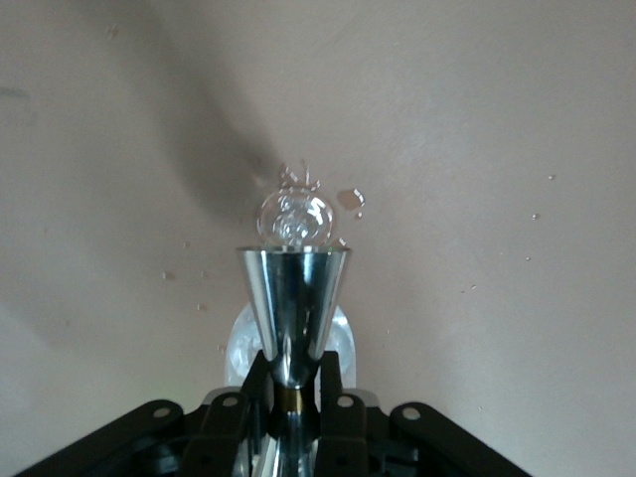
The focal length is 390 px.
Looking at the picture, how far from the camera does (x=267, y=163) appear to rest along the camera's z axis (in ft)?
1.017

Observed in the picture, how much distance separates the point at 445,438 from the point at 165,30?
27.7cm

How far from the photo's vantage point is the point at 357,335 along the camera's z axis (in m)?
0.443

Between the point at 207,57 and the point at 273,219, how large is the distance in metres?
0.136

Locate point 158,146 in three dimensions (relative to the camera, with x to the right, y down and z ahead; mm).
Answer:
(-126, -75, 298)

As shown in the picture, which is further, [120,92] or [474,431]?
[474,431]

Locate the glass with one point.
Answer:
(294, 217)

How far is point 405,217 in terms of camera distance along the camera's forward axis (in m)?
0.346

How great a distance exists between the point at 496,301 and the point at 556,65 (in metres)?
0.241

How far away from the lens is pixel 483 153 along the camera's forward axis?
31.2 cm

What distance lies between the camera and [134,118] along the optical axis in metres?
0.284

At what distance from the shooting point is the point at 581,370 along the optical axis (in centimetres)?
50.2

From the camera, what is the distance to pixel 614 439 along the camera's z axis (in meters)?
0.623

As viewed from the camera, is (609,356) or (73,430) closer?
(609,356)

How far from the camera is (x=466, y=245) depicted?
0.369 metres

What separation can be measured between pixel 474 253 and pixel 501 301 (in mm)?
83

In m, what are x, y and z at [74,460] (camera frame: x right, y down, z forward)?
(-0.059, 0.052, 0.091)

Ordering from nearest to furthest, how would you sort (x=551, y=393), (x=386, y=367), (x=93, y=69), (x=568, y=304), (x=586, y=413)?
(x=93, y=69), (x=568, y=304), (x=386, y=367), (x=551, y=393), (x=586, y=413)
